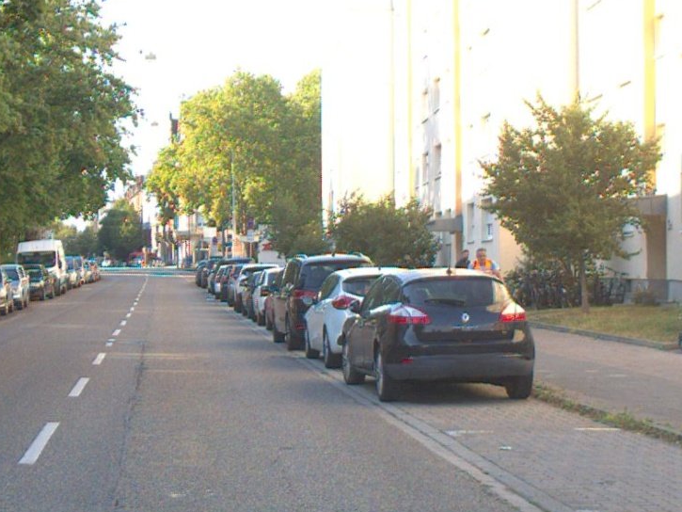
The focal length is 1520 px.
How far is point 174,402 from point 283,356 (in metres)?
9.86

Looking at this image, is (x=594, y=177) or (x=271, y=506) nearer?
(x=271, y=506)

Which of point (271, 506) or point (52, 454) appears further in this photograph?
point (52, 454)

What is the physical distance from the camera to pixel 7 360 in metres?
23.7

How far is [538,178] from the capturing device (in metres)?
35.5

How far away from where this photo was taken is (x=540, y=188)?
3421 centimetres

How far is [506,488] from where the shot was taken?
1083 cm

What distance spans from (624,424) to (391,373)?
3411mm

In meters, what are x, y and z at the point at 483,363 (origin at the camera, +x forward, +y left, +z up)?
(17.22, -1.57, -1.15)

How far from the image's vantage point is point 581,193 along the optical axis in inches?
1367

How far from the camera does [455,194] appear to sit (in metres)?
60.6

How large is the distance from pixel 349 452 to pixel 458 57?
160 ft

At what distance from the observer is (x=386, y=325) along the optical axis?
698 inches

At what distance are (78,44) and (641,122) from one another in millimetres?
34632

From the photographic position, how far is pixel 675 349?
25386mm

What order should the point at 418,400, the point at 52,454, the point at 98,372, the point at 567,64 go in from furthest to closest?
the point at 567,64, the point at 98,372, the point at 418,400, the point at 52,454

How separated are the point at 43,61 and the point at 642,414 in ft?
194

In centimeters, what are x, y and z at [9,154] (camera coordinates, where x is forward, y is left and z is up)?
(7221, 1594, 468)

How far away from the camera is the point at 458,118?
199ft

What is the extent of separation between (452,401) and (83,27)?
55623 mm

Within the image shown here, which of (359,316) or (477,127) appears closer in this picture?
(359,316)

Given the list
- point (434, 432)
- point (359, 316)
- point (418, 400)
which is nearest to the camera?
point (434, 432)

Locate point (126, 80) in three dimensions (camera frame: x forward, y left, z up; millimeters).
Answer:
(72490, 10331, 8057)
